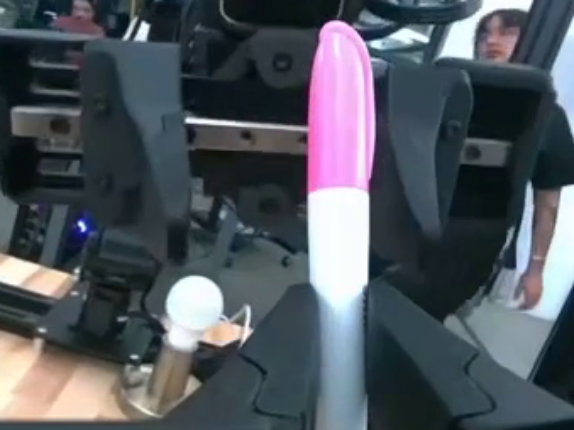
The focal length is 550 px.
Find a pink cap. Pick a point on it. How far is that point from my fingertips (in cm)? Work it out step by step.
Where the fingertips would meet: at (343, 312), depth ≈ 11.0 cm
Pink cap: at (341, 90), depth ≈ 11.0 cm
Ahead = object depth - fingertip depth = 11.0 - 11.0 = 0.0 cm
Right of the fingertips ≈ 0.0 cm
Down from the fingertips ≈ -4.4 cm
Straight-line distance = sqrt(ahead^2 + right^2 + down^2) = sqrt(0.0^2 + 0.0^2 + (-4.4)^2) = 4.4 cm
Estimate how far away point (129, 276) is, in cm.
61.6
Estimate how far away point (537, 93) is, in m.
0.188
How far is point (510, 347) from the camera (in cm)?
354.5
